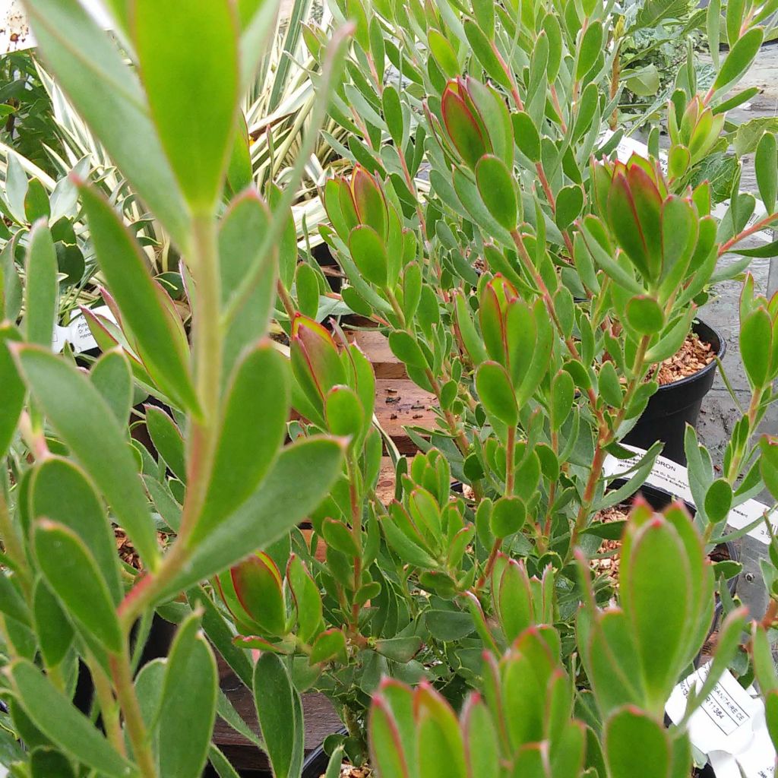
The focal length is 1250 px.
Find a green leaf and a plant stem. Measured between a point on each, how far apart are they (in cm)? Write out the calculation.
Green leaf: pixel (139, 299), depth ≈ 31.1 cm
Plant stem: pixel (200, 424), depth ≈ 30.8 cm
Gap across the image ≈ 3.5 cm
Depth gap = 31.1 - 30.8 = 0.3 cm
Total distance = sqrt(gap across the image^2 + depth gap^2) = sqrt(3.5^2 + 0.3^2) = 3.5 cm
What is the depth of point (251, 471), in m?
0.308
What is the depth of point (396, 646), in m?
0.455
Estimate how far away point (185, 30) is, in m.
0.293
